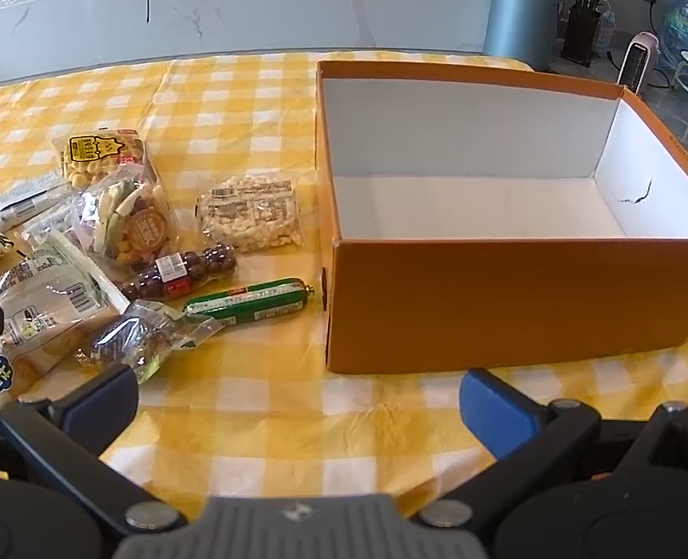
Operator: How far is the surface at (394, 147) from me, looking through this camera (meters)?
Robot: 0.43 meters
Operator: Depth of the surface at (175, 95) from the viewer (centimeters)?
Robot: 55 centimeters
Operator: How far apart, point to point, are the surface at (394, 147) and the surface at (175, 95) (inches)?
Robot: 12 inches
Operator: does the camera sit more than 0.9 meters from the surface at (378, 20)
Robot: yes
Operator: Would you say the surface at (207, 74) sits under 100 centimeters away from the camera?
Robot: yes
